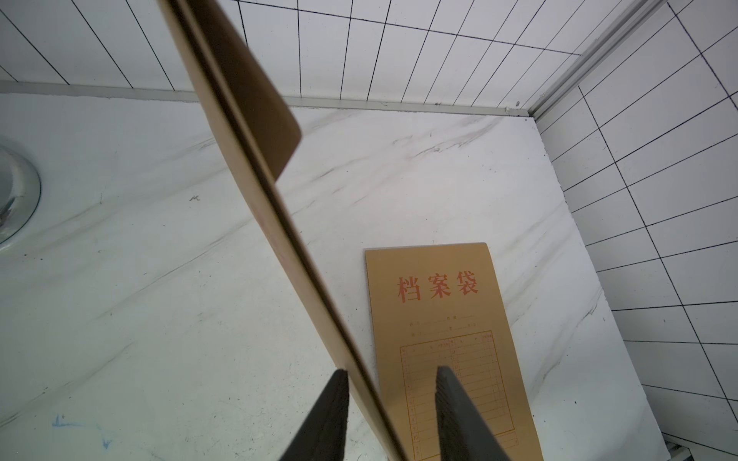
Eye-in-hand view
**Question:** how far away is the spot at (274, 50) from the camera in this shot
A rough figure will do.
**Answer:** Roughly 42 centimetres.

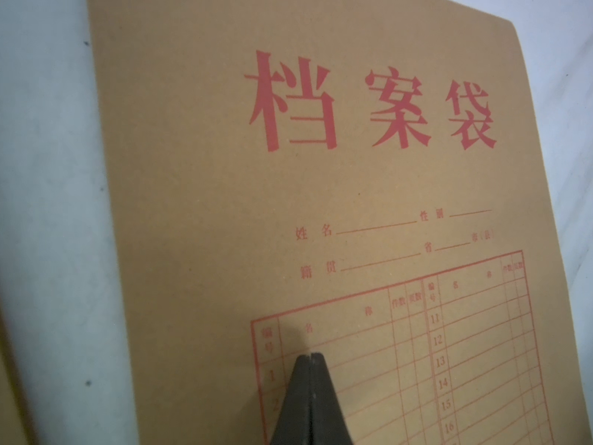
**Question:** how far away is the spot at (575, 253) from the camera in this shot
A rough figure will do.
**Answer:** Roughly 18 centimetres.

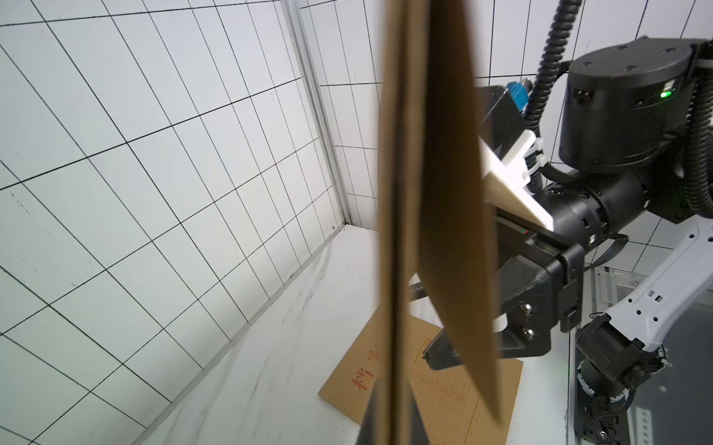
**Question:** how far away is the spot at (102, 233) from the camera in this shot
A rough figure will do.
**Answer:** Roughly 51 centimetres.

